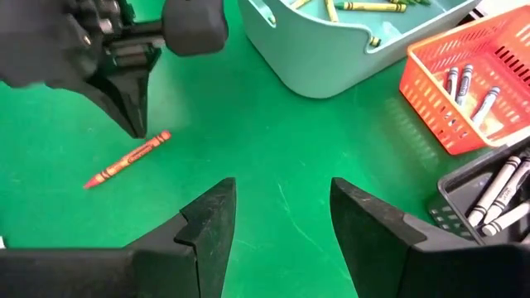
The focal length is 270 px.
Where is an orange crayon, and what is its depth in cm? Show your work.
Location: (155, 141)
Edge pixels: (84, 188), (169, 133)
Size in the image = sqrt((169 - 84)**2 + (188 - 133)**2) = 101 px
Real size ~ 9.4 cm
Distance from the camera = focal length * real size / size in the image = 270 * 9.4 / 101 = 25.1 cm
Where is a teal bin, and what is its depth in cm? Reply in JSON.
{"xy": [317, 52], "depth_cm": 21.1}
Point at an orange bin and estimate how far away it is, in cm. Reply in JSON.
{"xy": [489, 44], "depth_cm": 30.2}
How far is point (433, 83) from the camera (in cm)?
23.4
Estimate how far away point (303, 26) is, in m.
0.188
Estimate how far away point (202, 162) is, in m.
0.265
